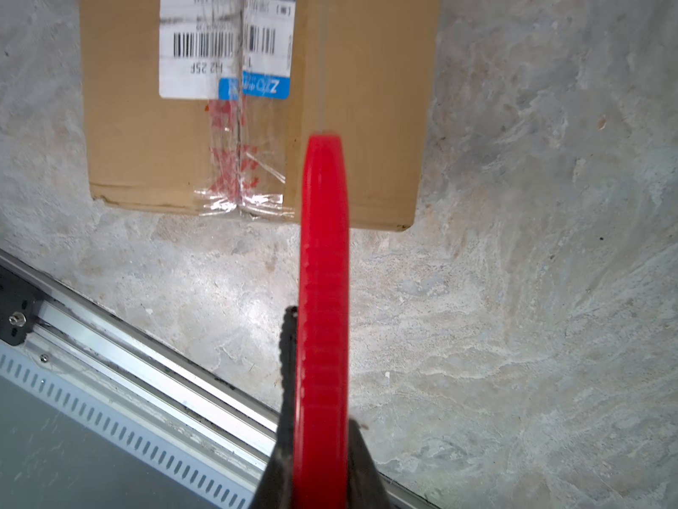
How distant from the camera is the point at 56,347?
0.30 metres

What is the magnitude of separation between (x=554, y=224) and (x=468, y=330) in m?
0.13

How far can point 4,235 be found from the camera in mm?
292

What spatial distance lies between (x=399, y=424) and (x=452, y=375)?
7.8cm

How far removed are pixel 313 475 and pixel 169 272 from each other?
0.31 metres

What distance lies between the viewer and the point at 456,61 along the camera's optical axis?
29.0 centimetres

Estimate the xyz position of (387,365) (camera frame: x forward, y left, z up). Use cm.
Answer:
(31.2, -5.1, -11.5)

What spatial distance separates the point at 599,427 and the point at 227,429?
1.344ft

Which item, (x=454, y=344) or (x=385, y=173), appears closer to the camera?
(x=385, y=173)

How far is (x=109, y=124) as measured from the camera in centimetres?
16.5

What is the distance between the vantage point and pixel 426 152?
0.30 metres

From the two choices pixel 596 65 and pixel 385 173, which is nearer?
pixel 385 173

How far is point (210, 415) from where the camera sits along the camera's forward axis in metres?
0.31

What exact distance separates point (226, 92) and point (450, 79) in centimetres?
22.2

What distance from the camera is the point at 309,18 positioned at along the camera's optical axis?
15.8 centimetres

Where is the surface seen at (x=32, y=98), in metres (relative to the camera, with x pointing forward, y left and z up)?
(0.283, 0.321, 0.154)

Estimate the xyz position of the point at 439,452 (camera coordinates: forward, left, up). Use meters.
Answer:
(0.321, -0.112, -0.211)

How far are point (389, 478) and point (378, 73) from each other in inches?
14.91

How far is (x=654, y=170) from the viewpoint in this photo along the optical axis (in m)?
0.30

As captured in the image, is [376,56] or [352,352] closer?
[376,56]

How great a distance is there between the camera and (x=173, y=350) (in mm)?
306
